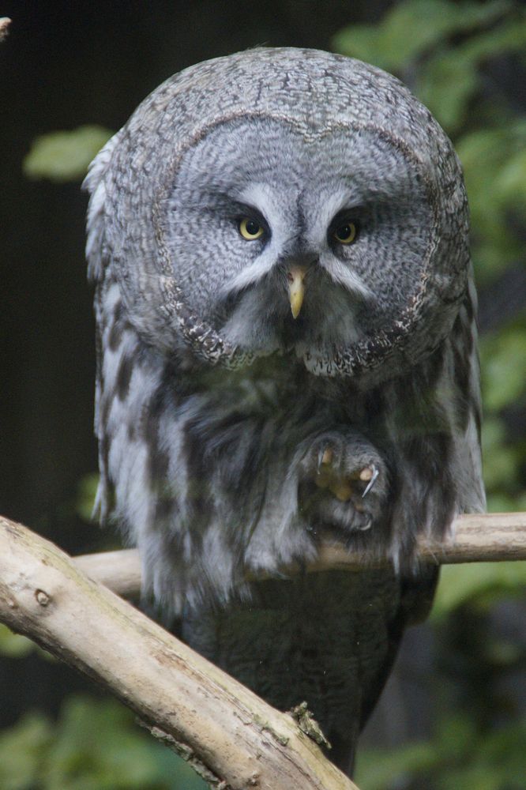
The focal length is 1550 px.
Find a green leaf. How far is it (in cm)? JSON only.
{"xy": [65, 153], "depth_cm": 110.3}
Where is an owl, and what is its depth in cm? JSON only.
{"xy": [285, 363], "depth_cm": 96.6}
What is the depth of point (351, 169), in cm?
90.8
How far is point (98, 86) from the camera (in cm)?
115.6
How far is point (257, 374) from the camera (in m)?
0.971
